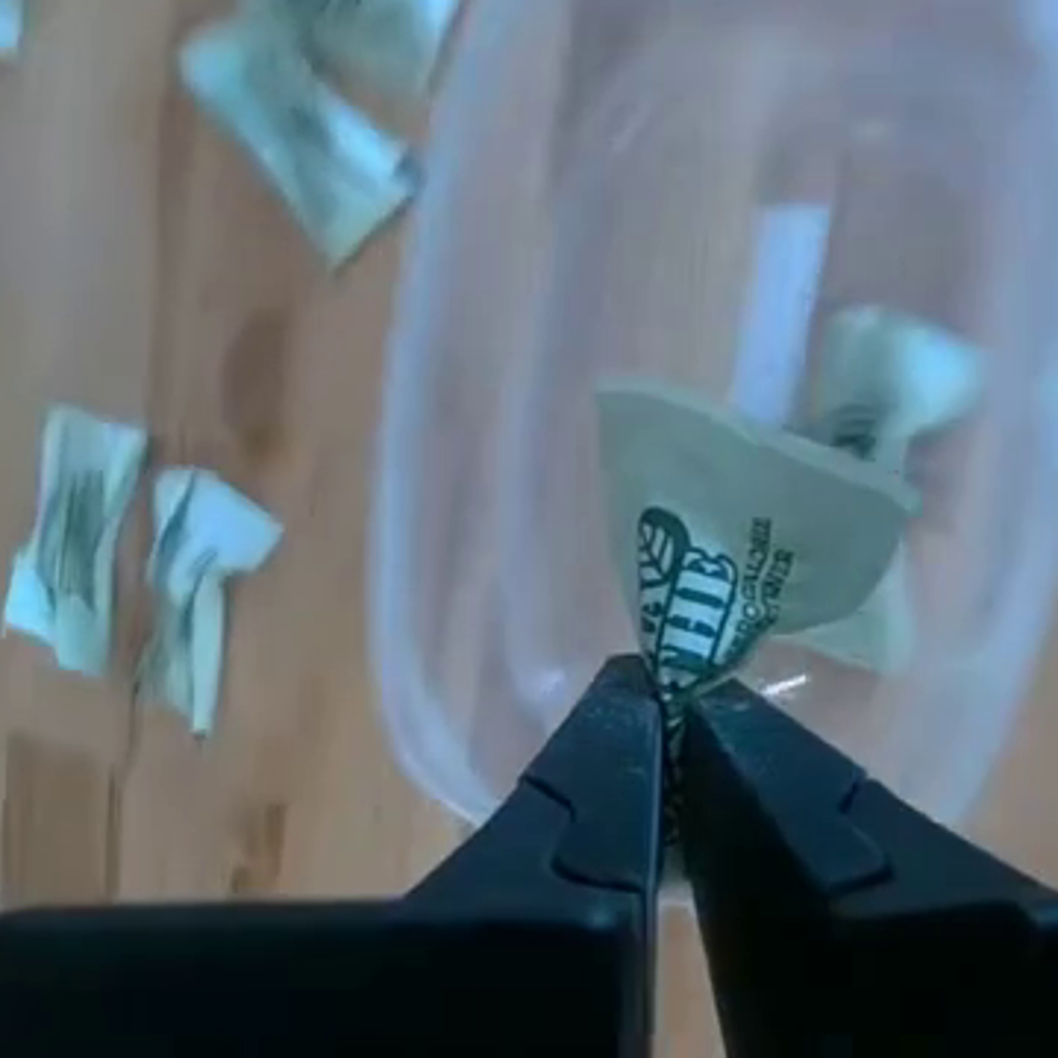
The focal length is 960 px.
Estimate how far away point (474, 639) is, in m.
0.203
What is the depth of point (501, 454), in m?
0.198
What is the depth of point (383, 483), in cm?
20.8
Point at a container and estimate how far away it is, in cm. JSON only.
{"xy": [724, 166], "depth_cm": 17.9}
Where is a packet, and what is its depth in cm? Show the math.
Location: (57, 606)
Endpoints: (53, 650), (96, 419)
Apparent size = √((96 − 53)² + (650 − 419)²) = 235 px
Physical size ≈ 5.9 cm
Distance from the camera = focal length × physical size ÷ apparent size = 960 × 5.9 ÷ 235 = 24.1 cm
